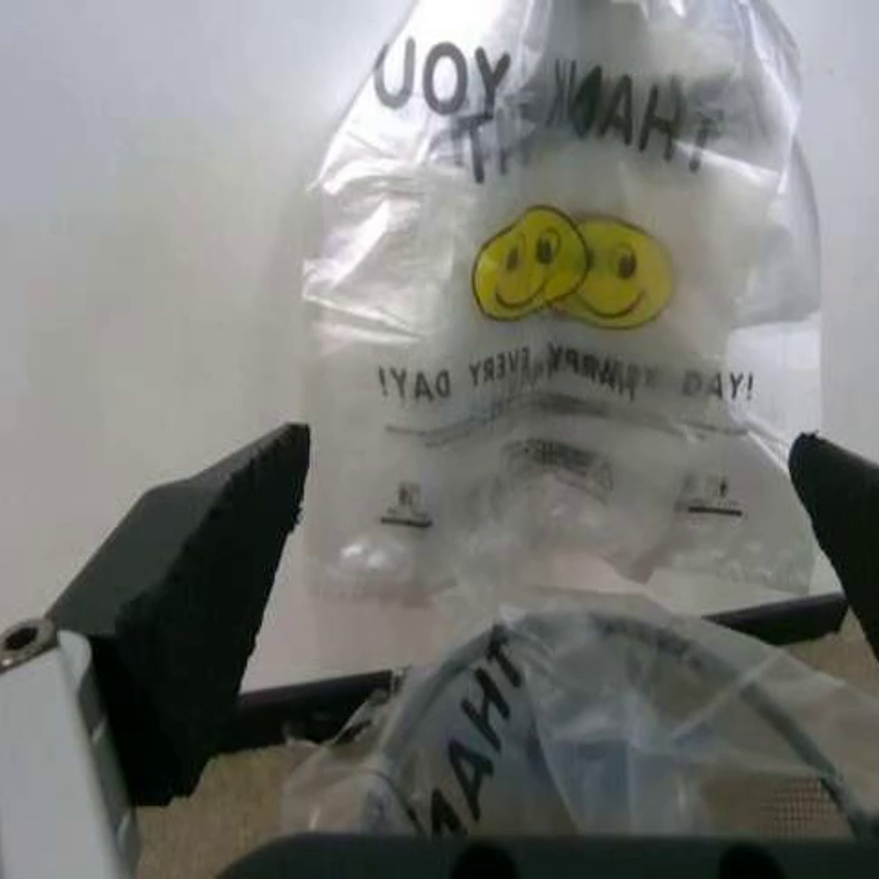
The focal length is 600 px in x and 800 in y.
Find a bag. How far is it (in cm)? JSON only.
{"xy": [563, 266], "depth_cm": 43.8}
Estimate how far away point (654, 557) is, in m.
0.477
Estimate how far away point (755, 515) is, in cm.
43.7
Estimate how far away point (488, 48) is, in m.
0.350
